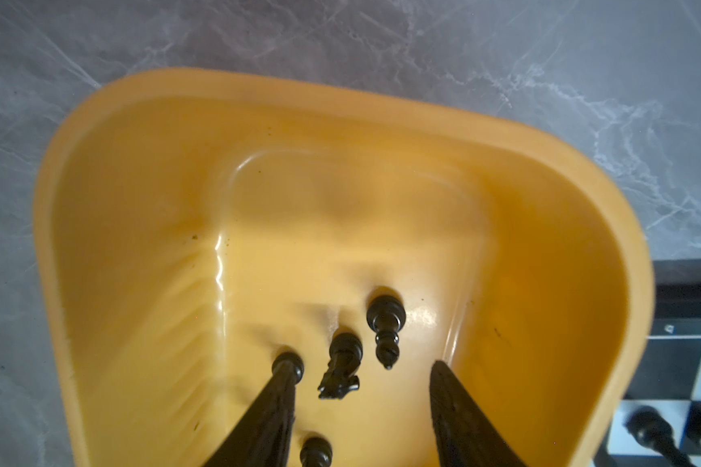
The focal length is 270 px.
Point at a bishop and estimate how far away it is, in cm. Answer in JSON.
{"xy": [386, 324], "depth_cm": 12.8}
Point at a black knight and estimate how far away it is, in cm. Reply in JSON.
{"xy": [342, 365], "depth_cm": 13.2}
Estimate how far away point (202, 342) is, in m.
0.147
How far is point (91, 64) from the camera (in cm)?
12.7
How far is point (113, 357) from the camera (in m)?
0.099
